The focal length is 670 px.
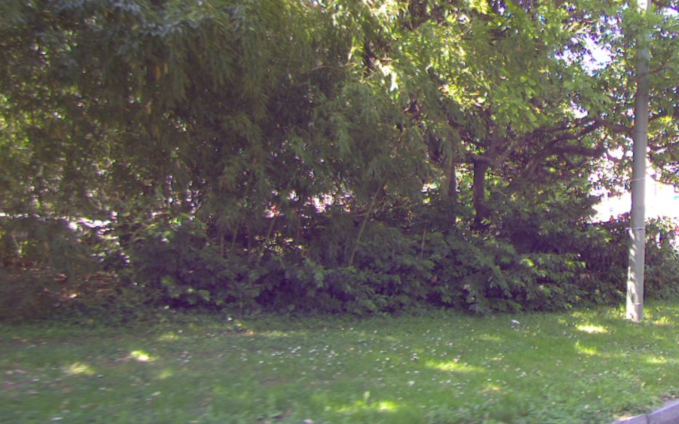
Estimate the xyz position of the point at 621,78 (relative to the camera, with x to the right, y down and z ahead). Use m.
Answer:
(3.80, -1.74, 8.75)

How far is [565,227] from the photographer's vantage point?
422 inches

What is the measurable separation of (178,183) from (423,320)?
343cm

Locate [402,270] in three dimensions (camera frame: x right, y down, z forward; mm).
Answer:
(955, 834, 10008)

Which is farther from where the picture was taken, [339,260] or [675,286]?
[675,286]

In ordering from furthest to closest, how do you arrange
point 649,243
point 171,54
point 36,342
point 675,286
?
point 675,286 → point 649,243 → point 171,54 → point 36,342

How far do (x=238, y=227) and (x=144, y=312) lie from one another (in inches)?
94.1

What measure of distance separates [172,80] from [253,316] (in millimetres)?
2741

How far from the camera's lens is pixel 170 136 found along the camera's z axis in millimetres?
8590

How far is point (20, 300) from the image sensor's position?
734 centimetres

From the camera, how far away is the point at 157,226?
29.8 ft

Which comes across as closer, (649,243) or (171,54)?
(171,54)

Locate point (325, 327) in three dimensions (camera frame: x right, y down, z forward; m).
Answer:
(-0.15, 1.25, 7.68)

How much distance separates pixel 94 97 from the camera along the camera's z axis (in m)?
8.21

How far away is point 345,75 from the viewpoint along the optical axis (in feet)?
30.5

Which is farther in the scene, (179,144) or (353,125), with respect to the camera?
(353,125)

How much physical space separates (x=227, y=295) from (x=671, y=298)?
284 inches

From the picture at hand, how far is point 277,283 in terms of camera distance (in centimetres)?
932

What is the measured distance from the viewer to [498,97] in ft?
27.1

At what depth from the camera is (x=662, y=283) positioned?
38.1 feet

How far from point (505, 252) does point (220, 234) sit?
13.8 ft

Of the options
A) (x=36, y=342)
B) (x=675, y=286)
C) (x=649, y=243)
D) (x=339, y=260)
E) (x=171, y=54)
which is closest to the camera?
(x=36, y=342)

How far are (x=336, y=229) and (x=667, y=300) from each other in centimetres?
567
